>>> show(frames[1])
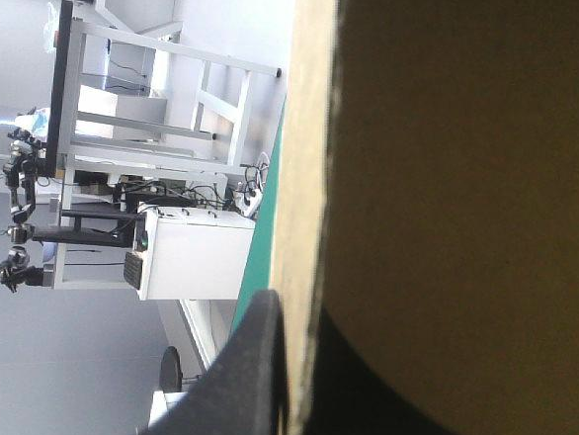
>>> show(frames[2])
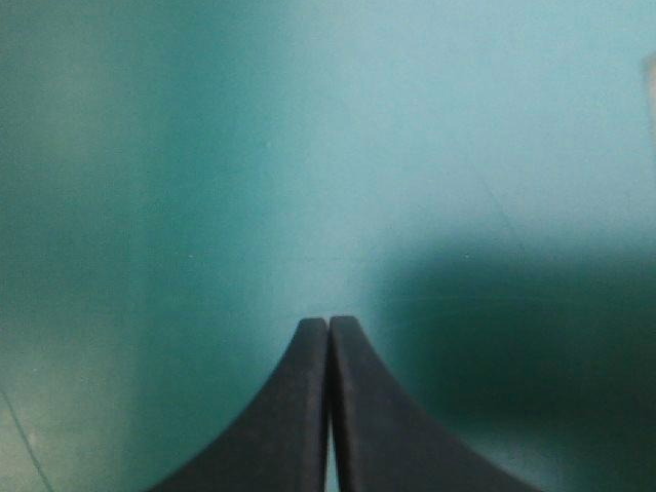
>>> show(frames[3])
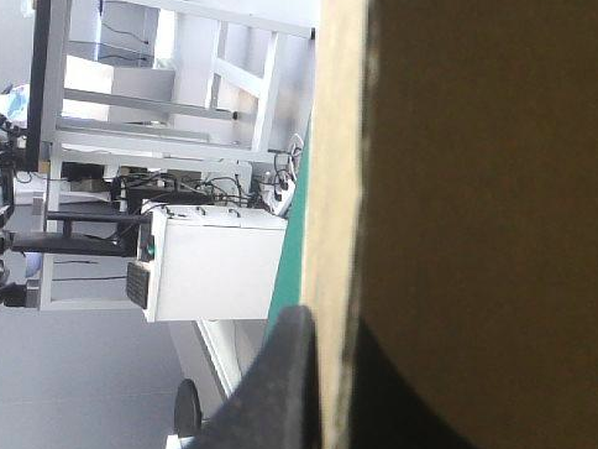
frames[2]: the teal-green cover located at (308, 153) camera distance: 1.0 ft
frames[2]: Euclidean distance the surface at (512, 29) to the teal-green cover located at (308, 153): 0.6 ft
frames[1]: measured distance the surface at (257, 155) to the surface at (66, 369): 5.3 ft
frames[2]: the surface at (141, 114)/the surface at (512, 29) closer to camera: the surface at (141, 114)
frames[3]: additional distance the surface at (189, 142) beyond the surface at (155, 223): 1.5 ft
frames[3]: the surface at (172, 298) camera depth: 7.7 ft
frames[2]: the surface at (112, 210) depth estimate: 0.9 ft
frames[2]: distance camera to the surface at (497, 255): 1.0 ft
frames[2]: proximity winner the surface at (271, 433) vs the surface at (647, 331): the surface at (271, 433)
